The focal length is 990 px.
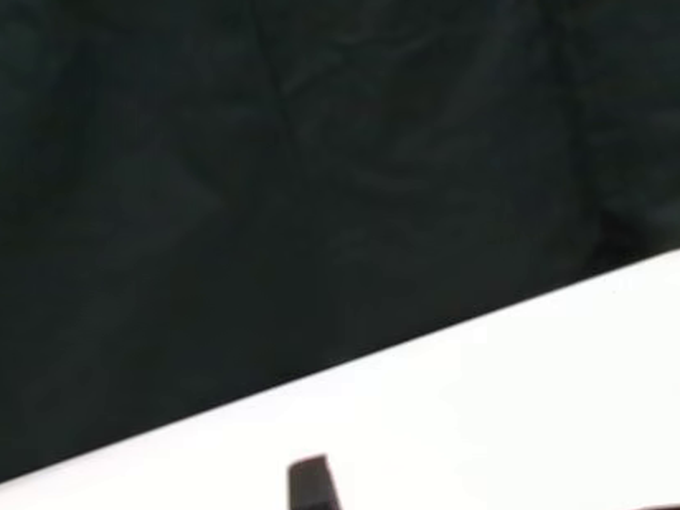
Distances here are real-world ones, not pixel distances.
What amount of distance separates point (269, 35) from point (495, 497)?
27.0cm

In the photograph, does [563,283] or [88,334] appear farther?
[563,283]

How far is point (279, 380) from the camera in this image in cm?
60.3

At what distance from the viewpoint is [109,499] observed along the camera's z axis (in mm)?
524

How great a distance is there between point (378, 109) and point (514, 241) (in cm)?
12.2

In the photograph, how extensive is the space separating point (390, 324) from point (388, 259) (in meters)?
0.04

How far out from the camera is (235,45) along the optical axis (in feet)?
1.74

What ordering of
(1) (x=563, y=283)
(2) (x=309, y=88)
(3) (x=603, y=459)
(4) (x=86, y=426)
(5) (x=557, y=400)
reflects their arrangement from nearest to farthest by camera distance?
(3) (x=603, y=459) < (5) (x=557, y=400) < (2) (x=309, y=88) < (4) (x=86, y=426) < (1) (x=563, y=283)

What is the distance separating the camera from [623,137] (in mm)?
609

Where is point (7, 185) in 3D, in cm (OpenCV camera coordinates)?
(-18.0, -3.8, 53.0)

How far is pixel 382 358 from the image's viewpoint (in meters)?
0.60

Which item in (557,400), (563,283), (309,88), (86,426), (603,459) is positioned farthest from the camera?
(563,283)

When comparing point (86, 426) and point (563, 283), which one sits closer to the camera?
point (86, 426)

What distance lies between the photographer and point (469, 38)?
570 millimetres

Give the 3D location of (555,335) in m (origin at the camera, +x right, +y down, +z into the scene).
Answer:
(0.117, 0.044, 0.551)

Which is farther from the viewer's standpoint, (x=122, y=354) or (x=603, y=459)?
(x=122, y=354)

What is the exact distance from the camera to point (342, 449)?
0.49 metres

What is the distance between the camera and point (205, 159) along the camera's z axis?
548 mm

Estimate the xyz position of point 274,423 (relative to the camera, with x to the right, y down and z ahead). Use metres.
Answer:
(-0.037, 0.095, 0.555)

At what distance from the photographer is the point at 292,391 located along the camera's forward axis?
59.0cm

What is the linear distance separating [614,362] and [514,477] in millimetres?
105

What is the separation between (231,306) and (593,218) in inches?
9.13

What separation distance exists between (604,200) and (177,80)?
27.6 centimetres
